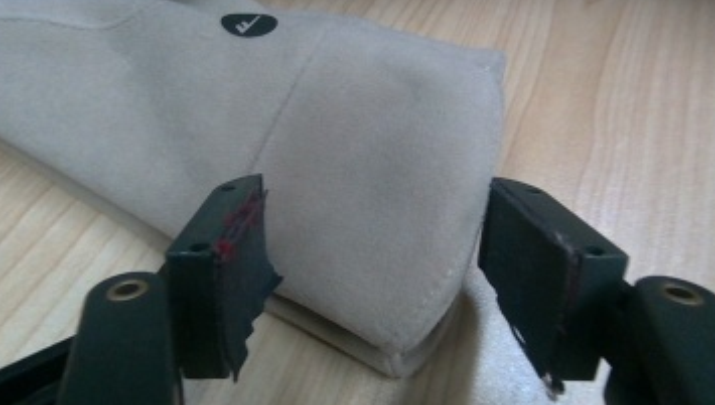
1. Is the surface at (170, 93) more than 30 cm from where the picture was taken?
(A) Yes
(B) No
B
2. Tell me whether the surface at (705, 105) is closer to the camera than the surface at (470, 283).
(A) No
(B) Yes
A
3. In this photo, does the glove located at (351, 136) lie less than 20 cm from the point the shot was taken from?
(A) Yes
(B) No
A
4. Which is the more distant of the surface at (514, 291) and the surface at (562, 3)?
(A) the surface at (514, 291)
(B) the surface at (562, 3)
B
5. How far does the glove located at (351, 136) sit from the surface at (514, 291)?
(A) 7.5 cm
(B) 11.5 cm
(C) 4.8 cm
C
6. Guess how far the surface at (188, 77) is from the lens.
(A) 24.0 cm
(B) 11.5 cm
B
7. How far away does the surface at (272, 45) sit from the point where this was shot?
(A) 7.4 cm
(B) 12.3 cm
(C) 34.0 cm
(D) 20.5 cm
B
